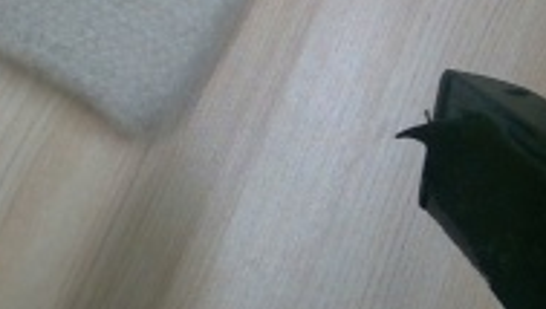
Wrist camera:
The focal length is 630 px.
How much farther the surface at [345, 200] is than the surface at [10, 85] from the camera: 2.6 cm.
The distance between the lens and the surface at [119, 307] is 15.6 cm.
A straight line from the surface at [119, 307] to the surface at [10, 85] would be 6.4 cm long.
